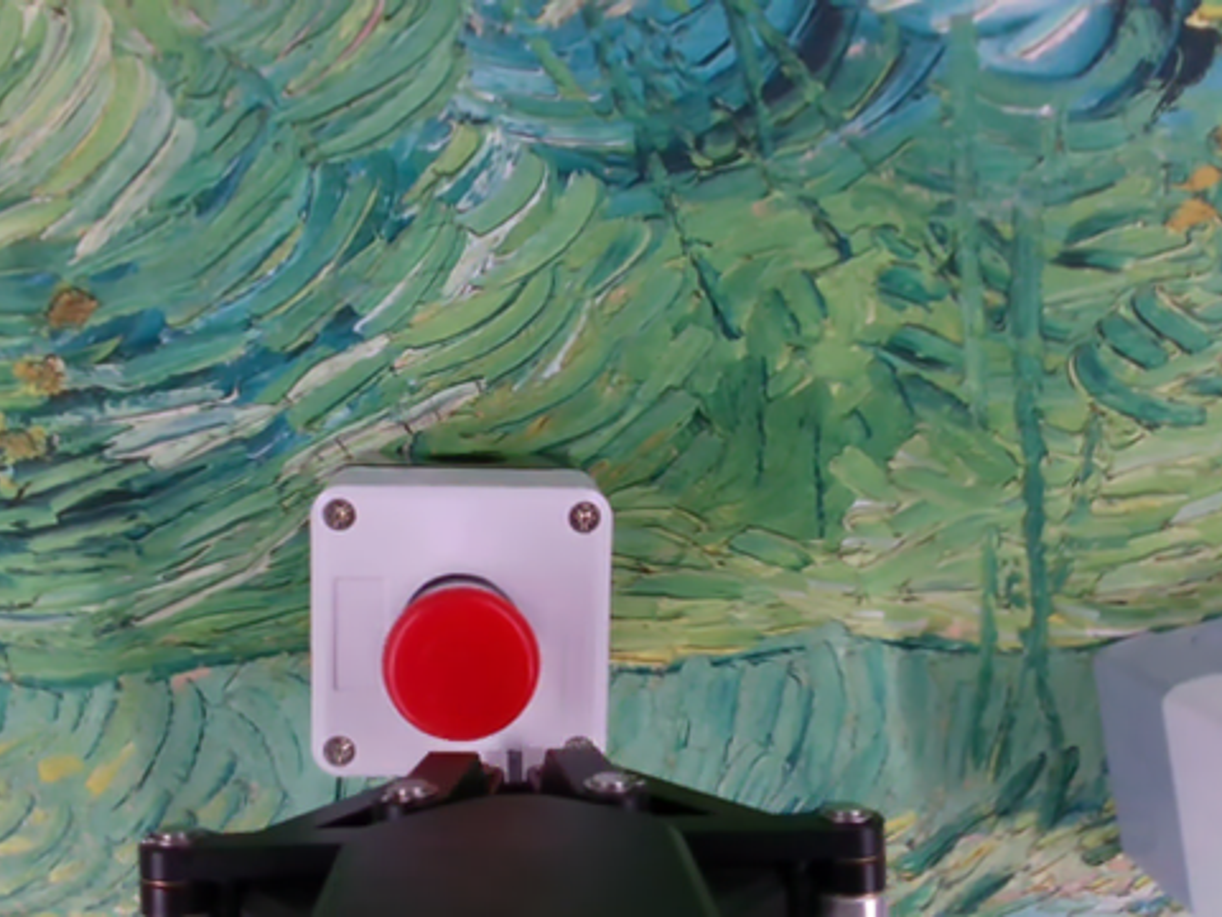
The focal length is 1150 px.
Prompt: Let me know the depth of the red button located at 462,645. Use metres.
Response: 0.254 m

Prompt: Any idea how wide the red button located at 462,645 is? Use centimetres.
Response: 3.4 cm

